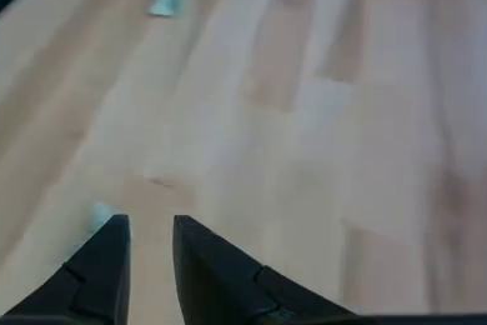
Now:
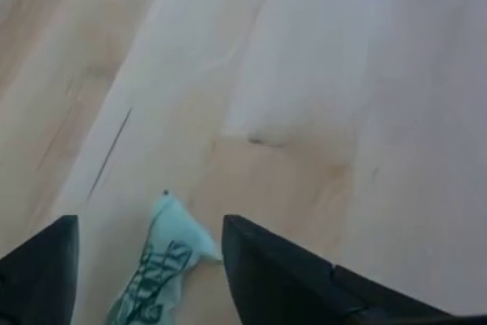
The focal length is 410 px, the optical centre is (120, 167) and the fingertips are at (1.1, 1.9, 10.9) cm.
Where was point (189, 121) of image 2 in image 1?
[119, 167]
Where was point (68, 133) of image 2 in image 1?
[53, 168]
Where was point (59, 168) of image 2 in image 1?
[46, 186]
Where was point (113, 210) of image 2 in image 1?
[73, 209]
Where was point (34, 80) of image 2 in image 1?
[33, 137]
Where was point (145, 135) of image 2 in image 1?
[95, 172]
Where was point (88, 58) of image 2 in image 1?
[67, 127]
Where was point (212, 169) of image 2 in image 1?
[128, 192]
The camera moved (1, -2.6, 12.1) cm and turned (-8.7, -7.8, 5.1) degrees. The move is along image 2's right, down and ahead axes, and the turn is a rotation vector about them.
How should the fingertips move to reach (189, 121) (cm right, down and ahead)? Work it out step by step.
Same point in image 1: (119, 167)
Lens distortion: small
Corrected for the turn = (119, 167) rotated by (8.7, 7.8, -5.1) degrees = (173, 102)
Parallax in y = 102 - 121 = -19 px
Pixels from centre = 102 - 167 = -65 px
Depth = (focal length × move down - pixels from centre × move ahead) / parallax = (410 × (-2.6) - (-65) × 12.1) / (-19) = (-1066 - (-786.5)) / (-19) = -279.5 / (-19) = 14.7 cm
Right of the camera = (x - centre x) × depth / focal length = (189 - 120) × 14.7 / 410 = 2.5 cm
Down from the camera = (y - centre y) × depth / focal length = (121 - 167) × 14.7 / 410 = -1.6 cm
From the fingertips = (right, down, depth) - fingertips = (2.5, -1.6, 14.7) - (1.1, 1.9, 10.9) = (1.4, -3.5, 3.8) cm
Between the fingers? no
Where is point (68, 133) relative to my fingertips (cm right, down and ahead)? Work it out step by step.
Same point in image 1: (53, 168)
Lens distortion: small
Corrected for the turn = (53, 168) rotated by (8.7, 7.8, -5.1) degrees = (107, 109)
Parallax in x = 107 - 68 = 39 px
Pixels from centre = 107 - 120 = -13 px
Depth = (focal length × move right - pixels from centre × move ahead) / parallax = (410 × 1 - (-13) × 12.1) / 39 = (410 - (-157.3)) / 39 = 567.3 / 39 = 14.5 cm
Right of the camera = (x - centre x) × depth / focal length = (68 - 120) × 14.5 / 410 = -1.8 cm
Down from the camera = (y - centre y) × depth / focal length = (133 - 167) × 14.5 / 410 = -1.2 cm
From the fingertips = (right, down, depth) - fingertips = (-1.8, -1.2, 14.5) - (1.1, 1.9, 10.9) = (-2.9, -3.1, 3.6) cm
Between the fingers? no
